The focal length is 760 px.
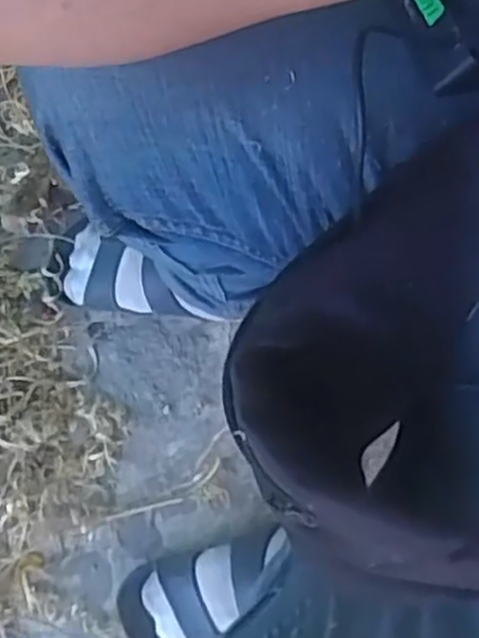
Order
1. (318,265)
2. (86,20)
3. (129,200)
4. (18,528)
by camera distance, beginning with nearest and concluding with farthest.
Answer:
1. (86,20)
2. (318,265)
3. (129,200)
4. (18,528)

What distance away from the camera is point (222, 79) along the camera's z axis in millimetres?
337

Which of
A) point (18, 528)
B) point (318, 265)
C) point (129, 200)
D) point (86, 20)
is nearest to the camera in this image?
point (86, 20)

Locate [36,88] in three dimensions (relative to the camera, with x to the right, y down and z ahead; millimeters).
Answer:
(-99, -112, 348)

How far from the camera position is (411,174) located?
333 mm

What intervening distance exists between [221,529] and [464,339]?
0.447 metres

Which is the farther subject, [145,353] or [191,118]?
[145,353]

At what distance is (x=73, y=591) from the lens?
756mm

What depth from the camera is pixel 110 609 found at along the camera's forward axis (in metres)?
0.751

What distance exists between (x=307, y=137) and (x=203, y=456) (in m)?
0.461

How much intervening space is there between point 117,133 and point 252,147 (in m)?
0.066

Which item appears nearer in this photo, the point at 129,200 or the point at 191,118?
the point at 191,118

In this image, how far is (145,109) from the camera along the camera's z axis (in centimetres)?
34.2

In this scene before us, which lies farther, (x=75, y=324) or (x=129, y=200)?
(x=75, y=324)

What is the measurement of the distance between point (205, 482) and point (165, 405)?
0.257ft

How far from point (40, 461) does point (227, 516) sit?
18.2 cm

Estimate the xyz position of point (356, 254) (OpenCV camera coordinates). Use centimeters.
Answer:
(4.8, -2.9, 32.1)

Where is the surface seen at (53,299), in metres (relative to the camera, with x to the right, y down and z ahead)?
(-0.186, -0.022, 0.751)

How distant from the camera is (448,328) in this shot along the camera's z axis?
1.190ft

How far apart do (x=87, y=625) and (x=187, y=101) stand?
1.852ft

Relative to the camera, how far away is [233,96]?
0.341m

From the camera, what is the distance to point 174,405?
768mm

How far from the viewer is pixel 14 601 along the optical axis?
750mm
